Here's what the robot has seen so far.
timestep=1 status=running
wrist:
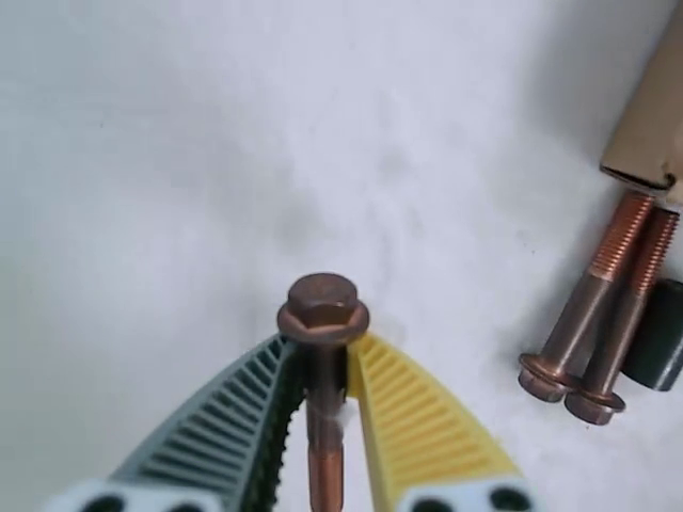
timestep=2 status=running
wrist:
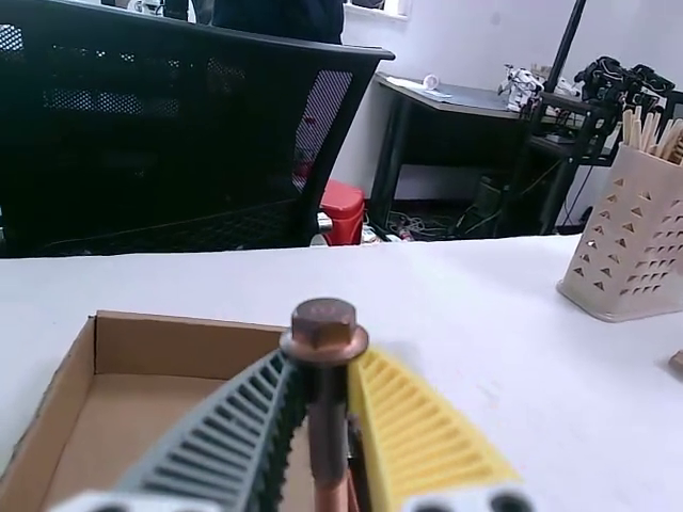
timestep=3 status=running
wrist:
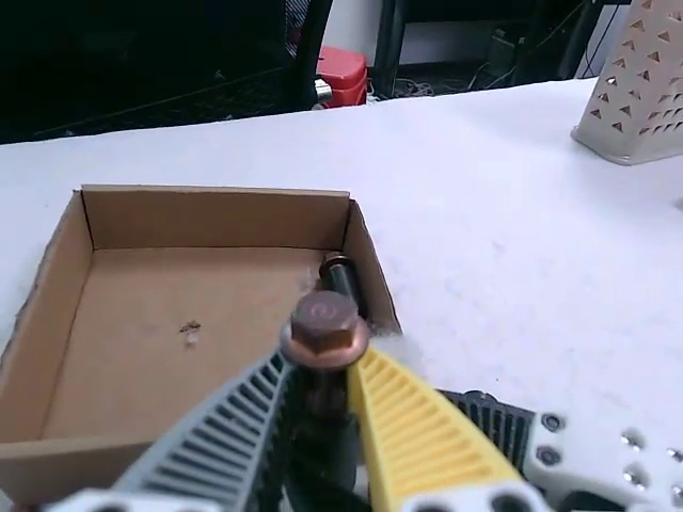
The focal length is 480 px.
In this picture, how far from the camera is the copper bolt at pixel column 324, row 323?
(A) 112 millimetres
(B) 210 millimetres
A
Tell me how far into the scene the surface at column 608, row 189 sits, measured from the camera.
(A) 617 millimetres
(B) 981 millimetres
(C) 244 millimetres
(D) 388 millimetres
D
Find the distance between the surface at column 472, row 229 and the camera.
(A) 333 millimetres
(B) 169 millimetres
A
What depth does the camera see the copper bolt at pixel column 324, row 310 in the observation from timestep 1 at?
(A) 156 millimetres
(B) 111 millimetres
B
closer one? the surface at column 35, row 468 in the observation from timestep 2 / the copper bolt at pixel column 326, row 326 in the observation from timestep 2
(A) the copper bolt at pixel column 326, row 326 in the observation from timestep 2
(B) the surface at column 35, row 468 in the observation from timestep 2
A
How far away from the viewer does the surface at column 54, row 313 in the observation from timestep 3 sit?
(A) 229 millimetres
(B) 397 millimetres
A
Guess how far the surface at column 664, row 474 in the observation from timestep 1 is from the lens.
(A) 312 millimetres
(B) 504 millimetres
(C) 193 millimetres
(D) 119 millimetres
C
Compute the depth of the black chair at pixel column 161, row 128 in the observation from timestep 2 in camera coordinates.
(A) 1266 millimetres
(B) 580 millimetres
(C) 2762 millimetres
B
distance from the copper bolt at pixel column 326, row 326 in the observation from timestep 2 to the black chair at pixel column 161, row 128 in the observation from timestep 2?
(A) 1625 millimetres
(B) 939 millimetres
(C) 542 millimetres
C
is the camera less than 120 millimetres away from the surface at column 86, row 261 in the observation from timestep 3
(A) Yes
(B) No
B
